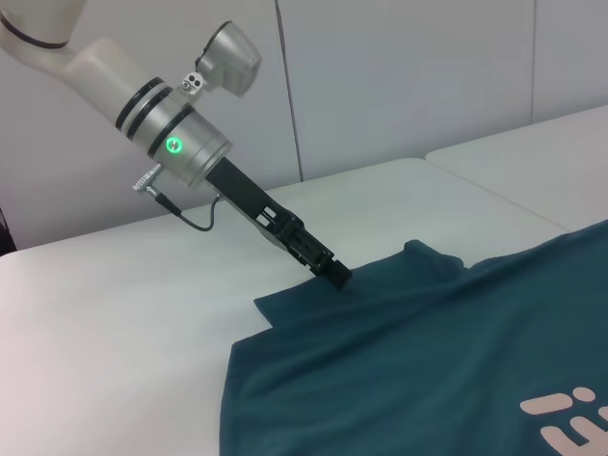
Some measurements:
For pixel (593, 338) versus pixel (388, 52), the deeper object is pixel (388, 52).
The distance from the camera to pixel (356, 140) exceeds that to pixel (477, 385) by 475 millimetres.
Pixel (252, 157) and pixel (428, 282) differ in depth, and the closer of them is pixel (428, 282).
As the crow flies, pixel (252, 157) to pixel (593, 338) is 528 millimetres.
